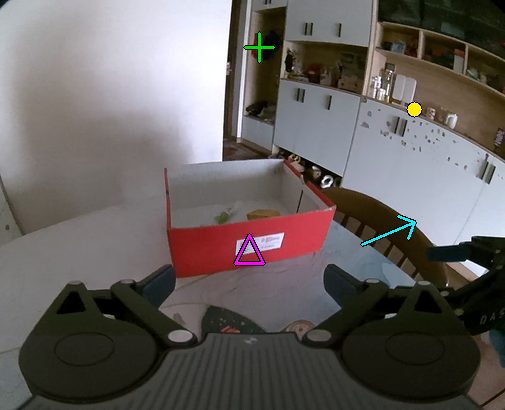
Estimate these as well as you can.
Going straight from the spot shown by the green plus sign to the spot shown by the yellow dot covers 2.0m.
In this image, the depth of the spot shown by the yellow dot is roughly 1.5m.
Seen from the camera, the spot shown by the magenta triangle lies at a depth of 0.4m.
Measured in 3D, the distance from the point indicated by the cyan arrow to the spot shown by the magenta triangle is 1.8m.
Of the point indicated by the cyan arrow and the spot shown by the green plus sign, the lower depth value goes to the point indicated by the cyan arrow.
